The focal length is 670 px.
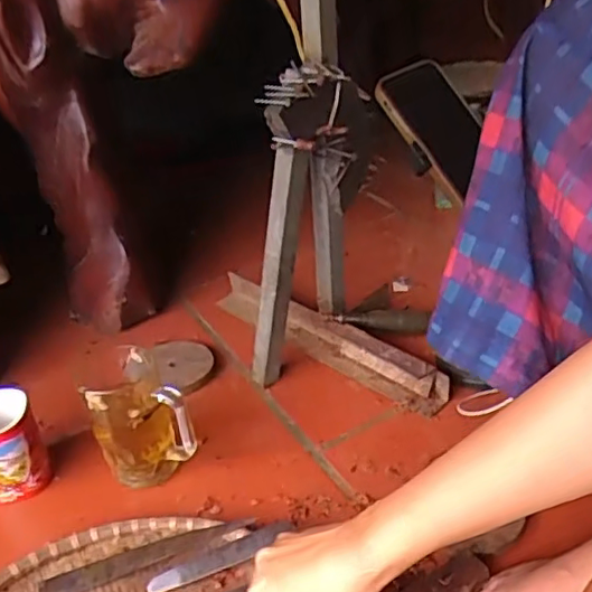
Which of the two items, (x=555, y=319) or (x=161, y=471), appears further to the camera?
(x=161, y=471)

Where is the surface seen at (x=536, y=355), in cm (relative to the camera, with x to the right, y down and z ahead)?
(16.0, 3.9, 43.4)

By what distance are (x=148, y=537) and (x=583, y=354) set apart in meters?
0.421

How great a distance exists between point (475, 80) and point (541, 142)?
729 millimetres

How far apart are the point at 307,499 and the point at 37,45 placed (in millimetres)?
572

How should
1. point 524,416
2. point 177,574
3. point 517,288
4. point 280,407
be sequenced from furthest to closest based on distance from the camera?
point 280,407 > point 177,574 > point 517,288 > point 524,416

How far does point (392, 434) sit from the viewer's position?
0.683m

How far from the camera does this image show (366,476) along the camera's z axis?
649 millimetres

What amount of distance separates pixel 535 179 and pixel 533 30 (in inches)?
3.49

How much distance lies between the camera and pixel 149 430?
2.181 feet

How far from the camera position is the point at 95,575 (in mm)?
571

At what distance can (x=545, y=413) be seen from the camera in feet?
1.245

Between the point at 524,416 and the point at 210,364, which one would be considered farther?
the point at 210,364

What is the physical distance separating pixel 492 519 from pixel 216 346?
0.533m

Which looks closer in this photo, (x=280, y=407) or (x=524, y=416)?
(x=524, y=416)

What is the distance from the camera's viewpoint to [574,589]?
0.450 metres

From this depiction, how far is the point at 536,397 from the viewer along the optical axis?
394mm

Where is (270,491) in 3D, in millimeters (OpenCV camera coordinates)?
(-25, 191, 642)

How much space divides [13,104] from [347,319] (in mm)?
490

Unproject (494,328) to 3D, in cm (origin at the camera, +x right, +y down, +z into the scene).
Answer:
(13.1, 2.2, 43.5)

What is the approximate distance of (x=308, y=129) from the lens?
0.654 m

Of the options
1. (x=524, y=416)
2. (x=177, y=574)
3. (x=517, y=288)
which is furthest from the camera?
(x=177, y=574)

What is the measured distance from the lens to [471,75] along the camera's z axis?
1.086 metres
